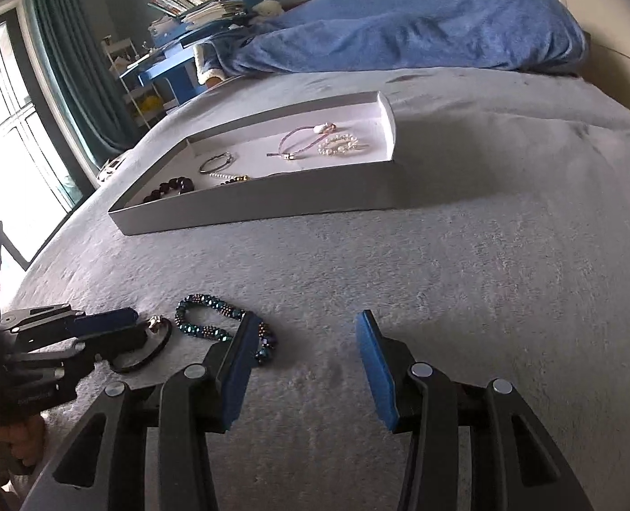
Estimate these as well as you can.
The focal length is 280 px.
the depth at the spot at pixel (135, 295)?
Roughly 18.8 cm from the viewpoint.
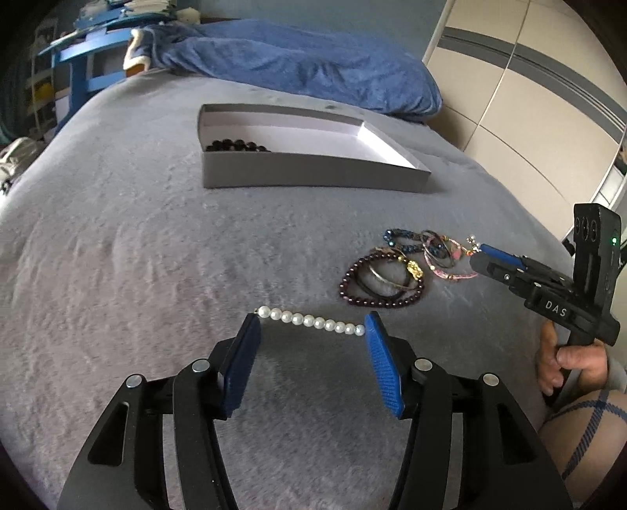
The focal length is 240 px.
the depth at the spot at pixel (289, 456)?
Roughly 8.2 cm from the viewpoint.
